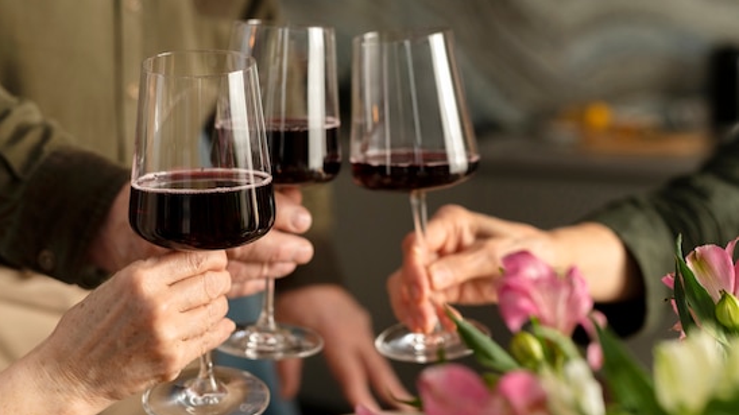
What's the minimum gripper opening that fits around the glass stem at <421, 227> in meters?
0.009 m
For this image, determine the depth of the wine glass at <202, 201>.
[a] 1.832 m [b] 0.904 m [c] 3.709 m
b
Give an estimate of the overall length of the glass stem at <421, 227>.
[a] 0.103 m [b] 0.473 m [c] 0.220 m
a
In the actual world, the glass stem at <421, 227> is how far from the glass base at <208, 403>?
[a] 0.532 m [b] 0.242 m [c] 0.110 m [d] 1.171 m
b
